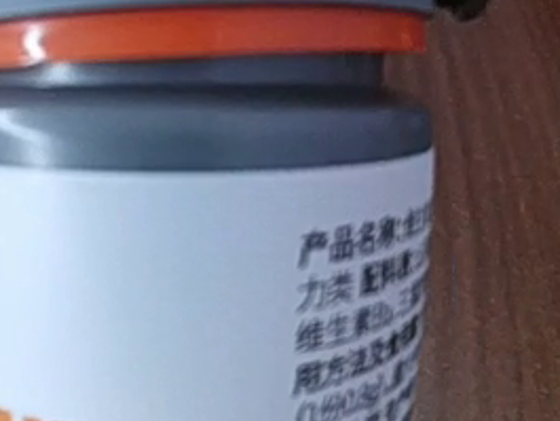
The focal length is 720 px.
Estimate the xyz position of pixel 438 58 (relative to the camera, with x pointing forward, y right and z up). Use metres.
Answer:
(0.376, 0.087, 0.080)

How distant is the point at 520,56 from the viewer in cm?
35.8

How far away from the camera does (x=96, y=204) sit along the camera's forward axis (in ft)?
0.156

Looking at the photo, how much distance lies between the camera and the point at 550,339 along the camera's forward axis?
294 mm

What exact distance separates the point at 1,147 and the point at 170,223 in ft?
0.044

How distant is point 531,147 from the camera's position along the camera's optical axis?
0.335m

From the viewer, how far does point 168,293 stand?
0.049 m

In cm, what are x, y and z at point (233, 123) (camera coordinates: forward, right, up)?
(4.9, -0.3, 0.6)

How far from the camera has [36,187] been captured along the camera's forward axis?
4.8 cm

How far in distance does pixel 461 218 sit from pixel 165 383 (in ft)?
0.976

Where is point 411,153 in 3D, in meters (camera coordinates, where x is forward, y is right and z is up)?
(0.060, 0.011, 0.005)

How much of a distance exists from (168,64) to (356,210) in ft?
0.059

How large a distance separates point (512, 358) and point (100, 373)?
276mm

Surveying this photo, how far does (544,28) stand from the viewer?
1.182 feet

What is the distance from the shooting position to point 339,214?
54 millimetres

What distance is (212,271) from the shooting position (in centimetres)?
5.0
